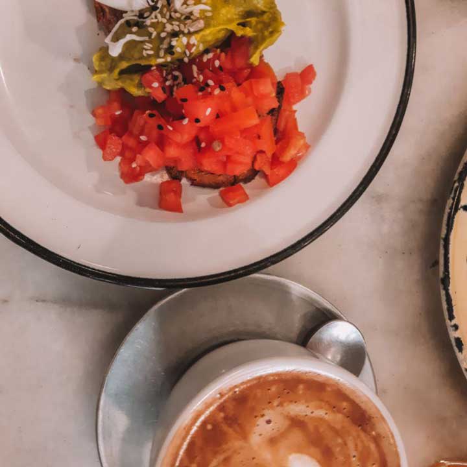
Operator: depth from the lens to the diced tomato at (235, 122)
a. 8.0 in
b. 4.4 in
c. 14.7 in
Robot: c. 14.7 in
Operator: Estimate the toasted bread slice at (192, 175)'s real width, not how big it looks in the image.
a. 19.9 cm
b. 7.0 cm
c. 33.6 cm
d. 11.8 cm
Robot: b. 7.0 cm
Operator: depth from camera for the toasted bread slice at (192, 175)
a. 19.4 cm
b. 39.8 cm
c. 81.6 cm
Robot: b. 39.8 cm
